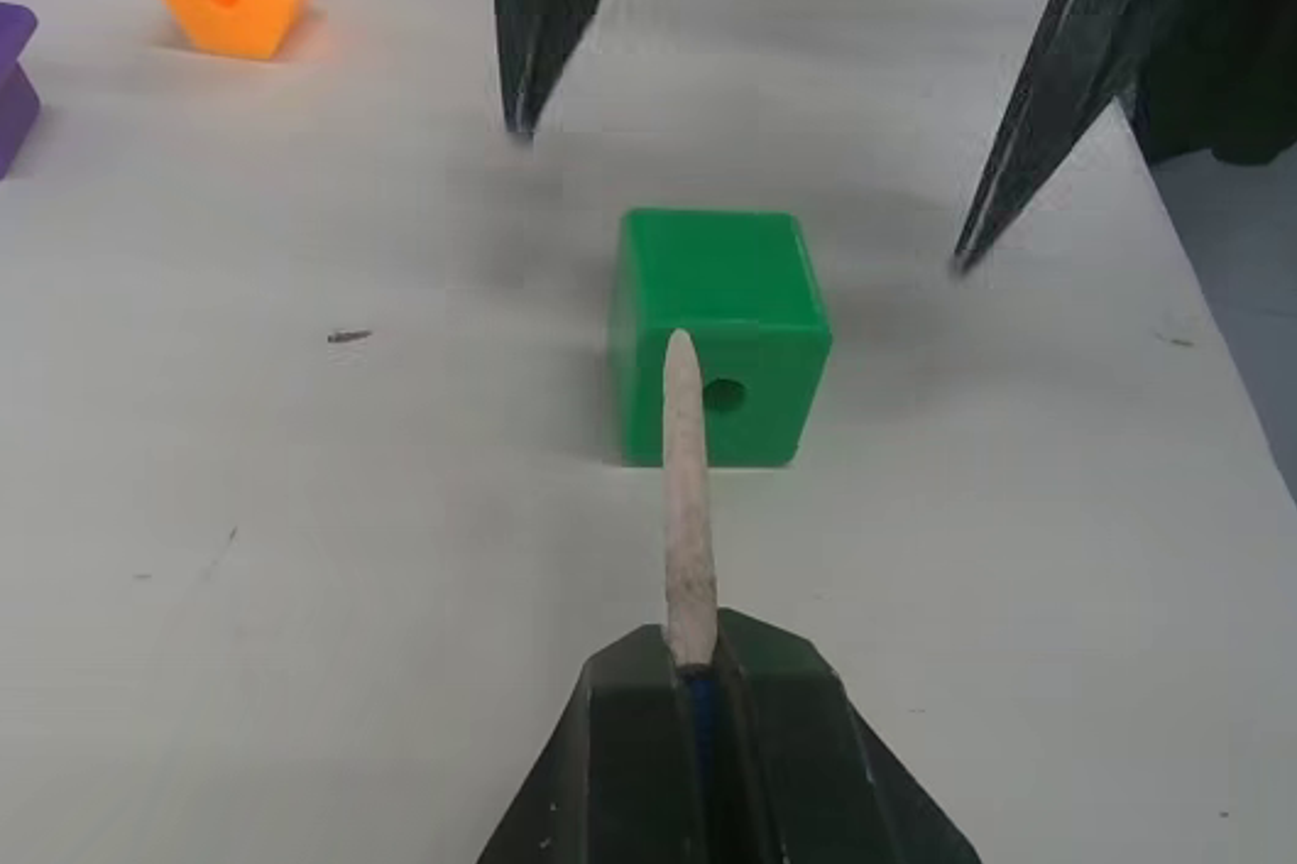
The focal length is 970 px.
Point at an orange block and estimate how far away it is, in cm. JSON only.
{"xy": [228, 13], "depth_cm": 21.6}
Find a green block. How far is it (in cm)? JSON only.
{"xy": [718, 275], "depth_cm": 14.4}
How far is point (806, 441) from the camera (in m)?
0.162
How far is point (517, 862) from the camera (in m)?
0.067
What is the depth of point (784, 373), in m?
0.142
